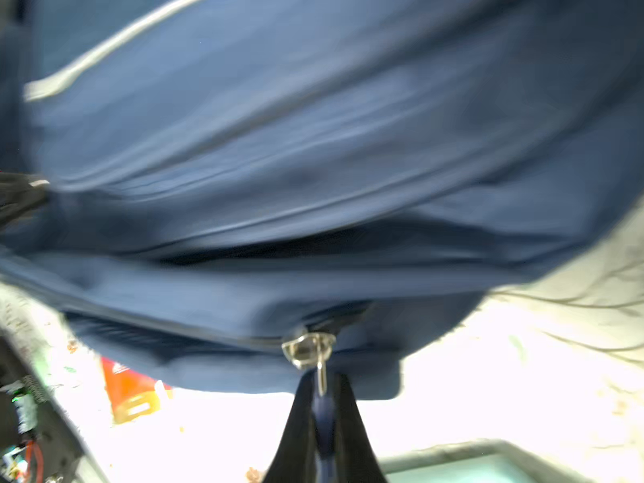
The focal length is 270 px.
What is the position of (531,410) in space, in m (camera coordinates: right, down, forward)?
(0.118, 0.088, 0.149)

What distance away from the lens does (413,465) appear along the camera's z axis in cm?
17.1

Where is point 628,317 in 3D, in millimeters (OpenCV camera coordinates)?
(158, 36, 134)

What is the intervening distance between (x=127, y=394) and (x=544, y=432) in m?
0.331

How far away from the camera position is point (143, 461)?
0.263 meters

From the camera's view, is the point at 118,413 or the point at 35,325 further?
the point at 35,325

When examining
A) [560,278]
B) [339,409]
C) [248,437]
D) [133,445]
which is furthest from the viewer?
[133,445]

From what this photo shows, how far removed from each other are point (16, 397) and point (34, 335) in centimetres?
6.2

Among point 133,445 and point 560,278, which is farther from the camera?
point 133,445

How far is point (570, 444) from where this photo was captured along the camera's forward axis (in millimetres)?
143

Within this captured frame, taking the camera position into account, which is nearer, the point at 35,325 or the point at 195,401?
the point at 195,401

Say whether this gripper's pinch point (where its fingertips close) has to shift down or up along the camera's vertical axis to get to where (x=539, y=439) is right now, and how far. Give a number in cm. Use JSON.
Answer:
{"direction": "down", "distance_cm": 5.3}

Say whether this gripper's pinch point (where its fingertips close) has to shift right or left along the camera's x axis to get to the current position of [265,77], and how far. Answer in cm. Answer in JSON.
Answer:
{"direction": "left", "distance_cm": 2.1}

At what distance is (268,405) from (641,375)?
0.225m

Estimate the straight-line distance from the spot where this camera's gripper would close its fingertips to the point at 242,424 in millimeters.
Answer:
167

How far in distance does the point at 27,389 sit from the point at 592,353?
0.526 meters

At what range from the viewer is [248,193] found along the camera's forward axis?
9.5 cm

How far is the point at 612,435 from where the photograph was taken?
13.6 centimetres

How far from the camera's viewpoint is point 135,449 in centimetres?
26.7

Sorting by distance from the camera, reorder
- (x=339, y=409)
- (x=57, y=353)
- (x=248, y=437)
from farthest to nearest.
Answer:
(x=57, y=353)
(x=248, y=437)
(x=339, y=409)

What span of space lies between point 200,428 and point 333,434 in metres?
0.223

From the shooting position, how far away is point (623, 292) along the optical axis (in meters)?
0.135

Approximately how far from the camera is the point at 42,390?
324mm

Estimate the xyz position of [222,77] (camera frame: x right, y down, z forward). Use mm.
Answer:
(-31, -48, 86)

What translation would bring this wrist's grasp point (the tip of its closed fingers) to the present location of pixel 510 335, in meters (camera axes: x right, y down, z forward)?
(0.105, 0.001, 0.058)

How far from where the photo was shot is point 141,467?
0.264 metres

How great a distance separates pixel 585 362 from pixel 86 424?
434 mm
